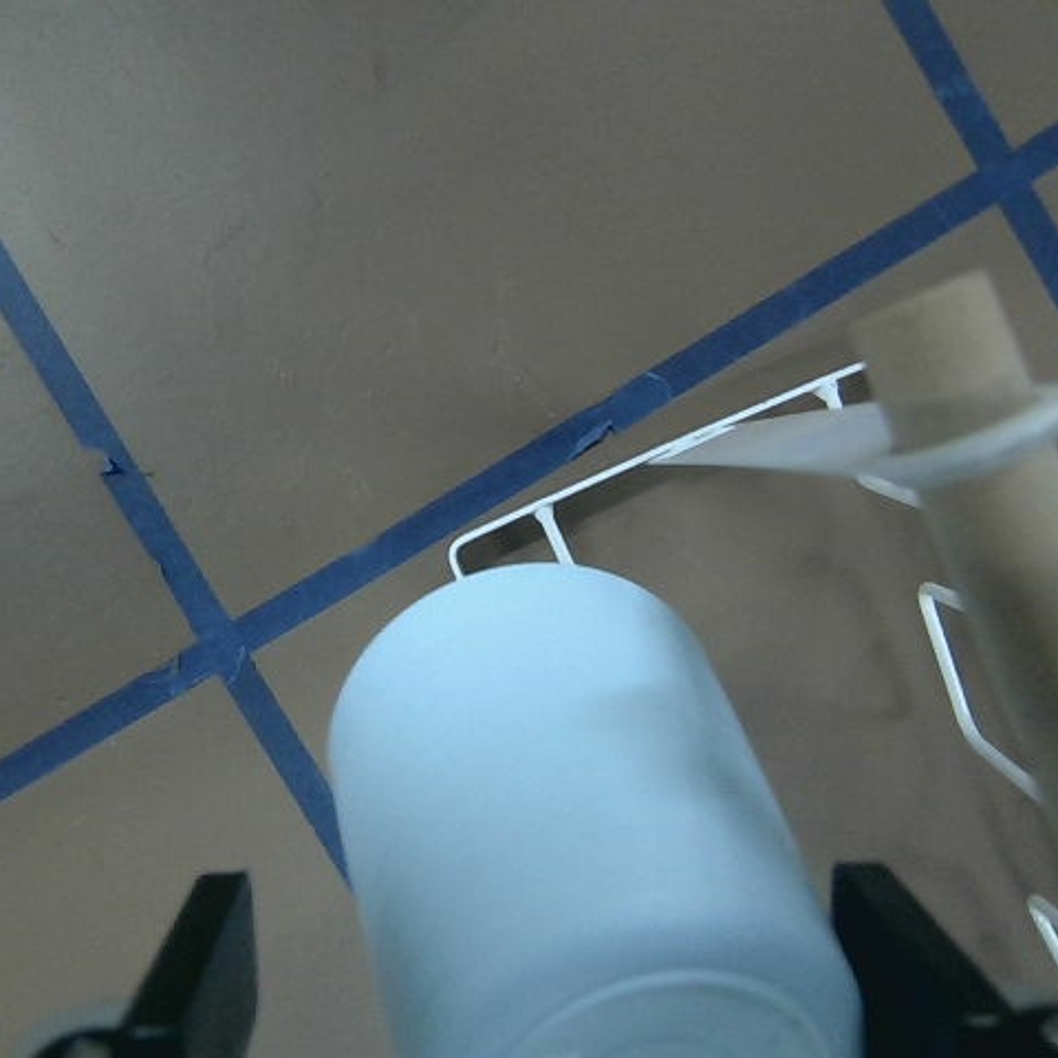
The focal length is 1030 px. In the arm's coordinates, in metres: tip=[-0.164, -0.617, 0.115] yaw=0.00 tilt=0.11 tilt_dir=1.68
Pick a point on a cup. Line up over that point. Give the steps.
Cup: at (591, 818)
Where the gripper would land: (536, 898)
Offset right in the image: about 0.006 m
Offset up in the image: about 0.021 m
Image right, in the arm's axes = (cos(yaw), sin(yaw)) = (cos(0.00), sin(0.00)) = (1.000, 0.000)
Image up, in the arm's axes = (-sin(yaw), cos(yaw)) = (0.000, 1.000)
Move = offset right * image right + offset up * image up = 0.006 * (1.000, 0.000) + 0.021 * (0.000, 1.000) = (0.006, 0.021) m
New position = tip + move = (-0.164, -0.617) + (0.006, 0.021) = (-0.158, -0.596) m
Distance to move = sqrt(0.006^2 + 0.021^2) = 0.022 m
Lined up already (within 0.02 m)? 0.022 >= 0.02, so no
